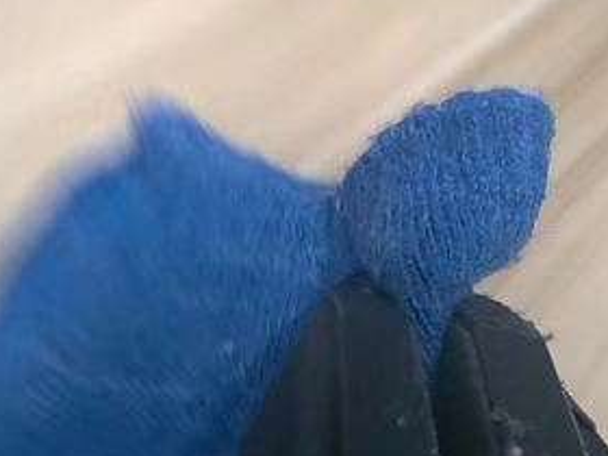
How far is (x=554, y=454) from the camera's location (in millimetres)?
68

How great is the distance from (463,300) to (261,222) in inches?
1.20

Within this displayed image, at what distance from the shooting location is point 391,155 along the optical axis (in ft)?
0.314

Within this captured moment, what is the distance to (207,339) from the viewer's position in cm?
9.9

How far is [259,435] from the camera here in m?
0.072

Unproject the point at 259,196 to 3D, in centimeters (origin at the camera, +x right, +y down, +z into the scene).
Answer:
(-0.6, -0.4, 11.1)

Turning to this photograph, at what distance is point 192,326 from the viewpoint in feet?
0.330

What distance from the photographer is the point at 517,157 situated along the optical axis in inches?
3.79

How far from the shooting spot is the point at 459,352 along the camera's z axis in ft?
0.258

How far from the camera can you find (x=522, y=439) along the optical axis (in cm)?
6.9

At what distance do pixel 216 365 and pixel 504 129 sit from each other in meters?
0.043

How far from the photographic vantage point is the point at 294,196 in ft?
0.362

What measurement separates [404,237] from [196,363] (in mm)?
28

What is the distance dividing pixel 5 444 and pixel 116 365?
0.015 meters

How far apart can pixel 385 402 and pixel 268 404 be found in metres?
0.011

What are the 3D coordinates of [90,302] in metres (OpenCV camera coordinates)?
(-0.026, 0.009, 0.105)

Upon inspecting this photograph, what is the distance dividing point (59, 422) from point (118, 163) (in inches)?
1.50

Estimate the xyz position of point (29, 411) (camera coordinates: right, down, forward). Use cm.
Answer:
(-3.2, 2.1, 9.8)
